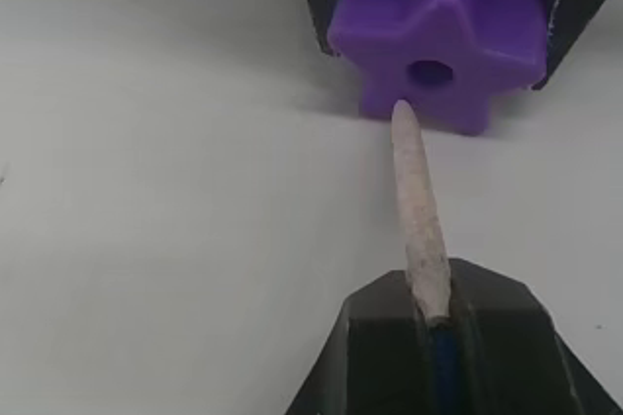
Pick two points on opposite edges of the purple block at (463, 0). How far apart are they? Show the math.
Actual size ≈ 3.1 cm
Opposite edges: (339, 0), (543, 0)
Size in pixels = 543 − 339 = 204 px
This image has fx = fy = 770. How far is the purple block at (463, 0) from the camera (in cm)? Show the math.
Depth = focal length × actual size / size in pixels = 770 × 3.1 / 204 = 11.7 cm
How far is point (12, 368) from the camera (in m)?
0.111
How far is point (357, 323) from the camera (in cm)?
7.4
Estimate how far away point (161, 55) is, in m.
0.139
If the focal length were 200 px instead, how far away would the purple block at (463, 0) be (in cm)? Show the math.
Depth = focal length × actual size / size in pixels = 200 × 3.1 / 204 = 3.0 cm
